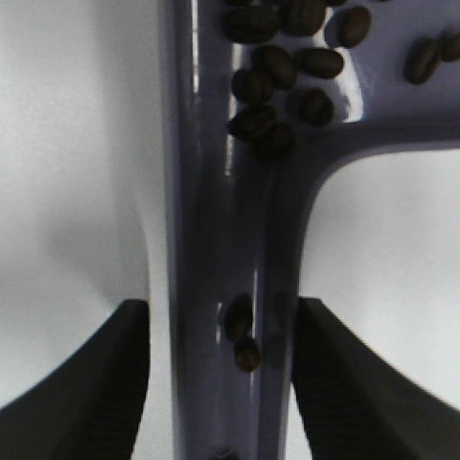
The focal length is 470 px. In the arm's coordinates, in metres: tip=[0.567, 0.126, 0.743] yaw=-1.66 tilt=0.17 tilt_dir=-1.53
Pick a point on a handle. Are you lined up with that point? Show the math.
Handle: pixel (221, 240)
Where the gripper would land: (211, 307)
Error right in the image ≈ 0.002 m
Error up in the image ≈ 0.019 m
Image right, in the arm's axes = (cos(yaw), sin(yaw)) = (cos(-1.66), sin(-1.66)) = (-0.089, -0.996)
Image up, in the arm's axes = (-sin(yaw), cos(yaw)) = (0.996, -0.089)
Move = error right × image right + error up × image up = 0.002 × (-0.089, -0.996) + 0.019 × (0.996, -0.089) = (0.019, -0.004) m
New position = tip + move = (0.567, 0.126) + (0.019, -0.004) = (0.586, 0.122) m
Distance to move = √(0.019² + (-0.004)²) = 0.019 m
Lined up (within 0.02 m)? 0.019 < 0.02, so yes
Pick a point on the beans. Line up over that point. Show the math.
Beans: pixel (284, 68)
Where the gripper would land: (211, 307)
Error right in the image ≈ 0.016 m
Error up in the image ≈ 0.064 m
Image right, in the arm's axes = (cos(yaw), sin(yaw)) = (cos(-1.66), sin(-1.66)) = (-0.089, -0.996)
Image up, in the arm's axes = (-sin(yaw), cos(yaw)) = (0.996, -0.089)
Move = error right × image right + error up × image up = 0.016 × (-0.089, -0.996) + 0.064 × (0.996, -0.089) = (0.062, -0.022) m
New position = tip + move = (0.567, 0.126) + (0.062, -0.022) = (0.629, 0.104) m
Distance to move = √(0.062² + (-0.022)²) = 0.066 m
Already lined up (within 0.02 m)? 0.066 ≥ 0.02, so no
